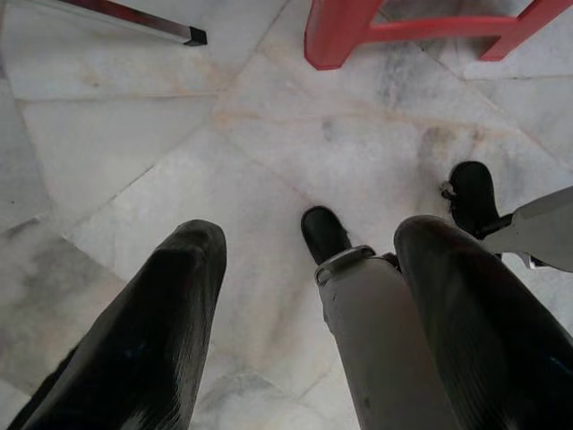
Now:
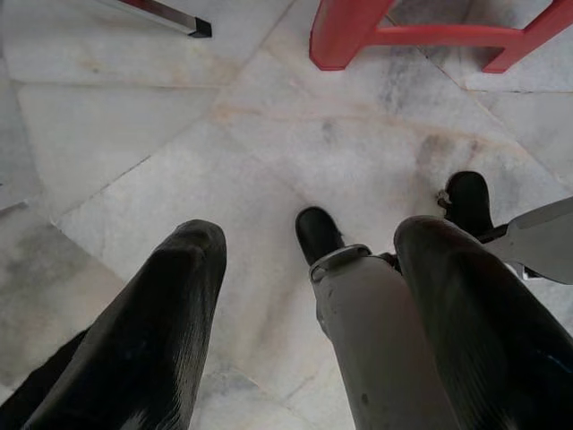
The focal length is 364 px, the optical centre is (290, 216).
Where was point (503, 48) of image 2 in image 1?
[499, 36]
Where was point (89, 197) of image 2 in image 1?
[98, 209]
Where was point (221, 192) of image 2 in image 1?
[226, 196]
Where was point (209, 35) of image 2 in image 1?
[205, 43]
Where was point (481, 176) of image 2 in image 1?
[484, 165]
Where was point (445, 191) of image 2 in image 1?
[448, 182]
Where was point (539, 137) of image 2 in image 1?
[541, 122]
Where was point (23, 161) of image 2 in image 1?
[32, 178]
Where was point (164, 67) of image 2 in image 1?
[162, 77]
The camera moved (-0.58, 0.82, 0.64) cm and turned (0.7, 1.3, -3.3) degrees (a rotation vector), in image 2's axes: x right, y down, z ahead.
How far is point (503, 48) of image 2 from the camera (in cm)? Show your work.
In image 1: (499, 36)
Lens distortion: small
With the camera's turn undone = (499, 36) rotated by (-0.7, -1.3, 3.3) degrees = (497, 56)
Shift in y = 56 - 48 = 8 px, too small to triangulate
Depth: about 54.5 cm
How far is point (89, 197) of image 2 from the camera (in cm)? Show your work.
In image 1: (98, 209)
Lens distortion: small
With the camera's turn undone = (98, 209) rotated by (-0.7, -1.3, 3.3) degrees = (88, 202)
Shift in y = 202 - 197 = 5 px, too small to triangulate
Depth: about 63.3 cm
